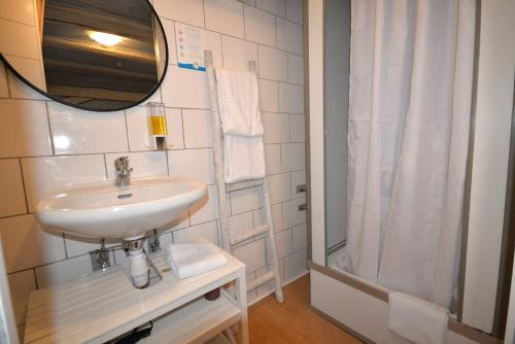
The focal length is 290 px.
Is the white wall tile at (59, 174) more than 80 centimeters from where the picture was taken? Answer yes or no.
Yes
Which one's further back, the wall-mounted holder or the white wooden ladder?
In this photo, of the wall-mounted holder and the white wooden ladder, the more distant one is the white wooden ladder.
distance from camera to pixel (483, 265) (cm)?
The z-distance from the camera to pixel (483, 265) is 104.2 centimeters.
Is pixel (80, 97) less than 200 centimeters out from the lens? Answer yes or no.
Yes
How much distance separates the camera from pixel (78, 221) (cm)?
The distance from the camera to pixel (78, 221) is 80.3 centimeters.
